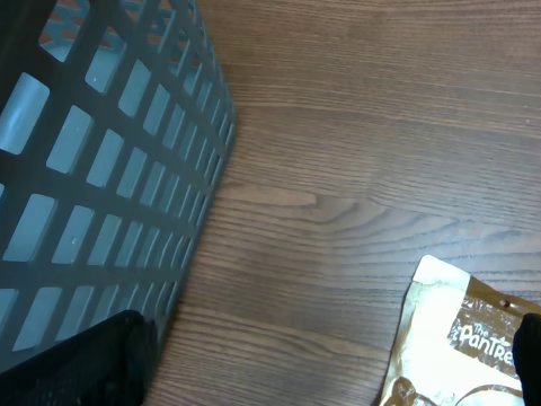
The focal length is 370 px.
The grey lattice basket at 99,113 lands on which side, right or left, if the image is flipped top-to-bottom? Left.
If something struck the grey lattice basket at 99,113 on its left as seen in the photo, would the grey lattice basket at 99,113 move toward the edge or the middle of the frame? The middle.
